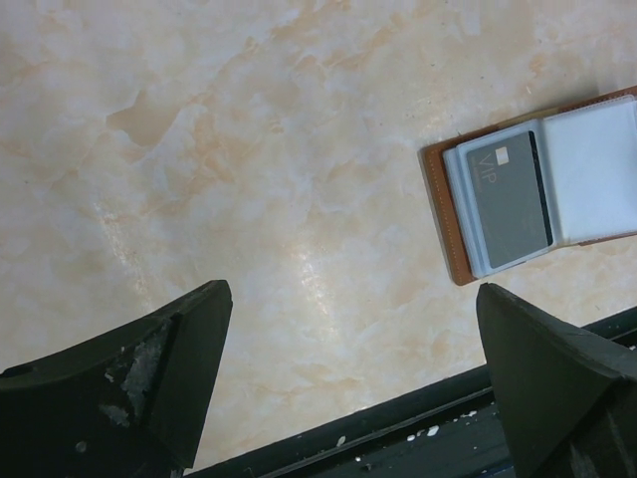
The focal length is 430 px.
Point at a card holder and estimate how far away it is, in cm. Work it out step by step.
Position in the image: (587, 169)
Edges: (542, 111), (579, 244)
Apparent span = √((579 - 542)² + (244 - 111)²) = 138 px
Actual span ≈ 10.1 cm
Distance from the camera = focal length × actual span / apparent span = 430 × 10.1 / 138 = 31.5 cm
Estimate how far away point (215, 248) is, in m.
0.283
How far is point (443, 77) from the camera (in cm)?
28.6
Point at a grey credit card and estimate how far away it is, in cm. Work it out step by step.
Position in the image: (503, 163)
Edges: (499, 141), (522, 256)
Apparent span = √((522 - 499)² + (256 - 141)²) = 117 px
Actual span ≈ 8.4 cm
Distance from the camera = focal length × actual span / apparent span = 430 × 8.4 / 117 = 30.9 cm
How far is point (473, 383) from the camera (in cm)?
34.5
